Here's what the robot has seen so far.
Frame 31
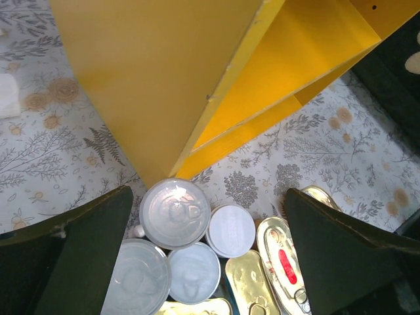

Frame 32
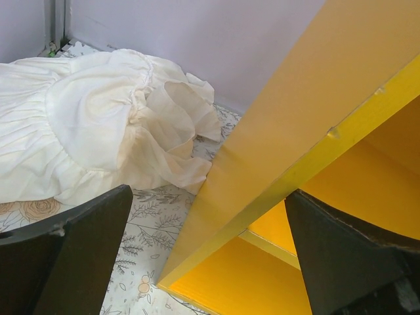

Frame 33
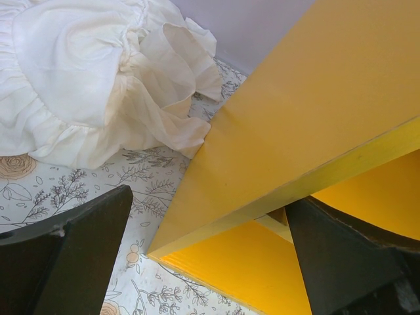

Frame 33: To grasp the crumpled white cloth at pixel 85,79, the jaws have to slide left.
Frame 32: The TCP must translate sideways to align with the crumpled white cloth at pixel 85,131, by 13.6 cm to the left.
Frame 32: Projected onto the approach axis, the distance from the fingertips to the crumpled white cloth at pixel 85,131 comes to 12.5 cm.
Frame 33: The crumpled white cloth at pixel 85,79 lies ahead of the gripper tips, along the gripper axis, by 12.7 cm.
